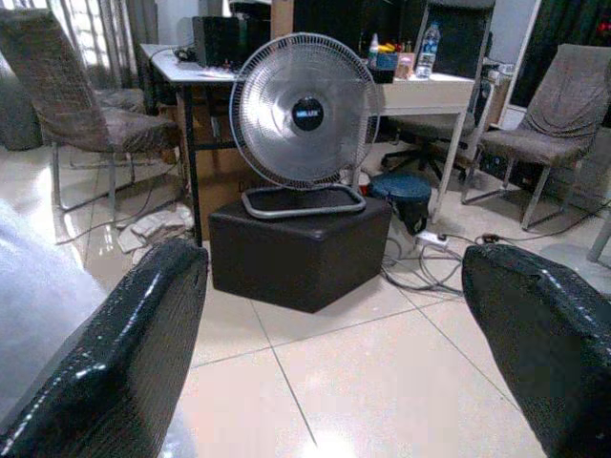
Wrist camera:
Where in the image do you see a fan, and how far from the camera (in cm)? (x=305, y=114), 109 centimeters
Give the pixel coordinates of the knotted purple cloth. I can't find the knotted purple cloth in this picture.
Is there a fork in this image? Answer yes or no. No
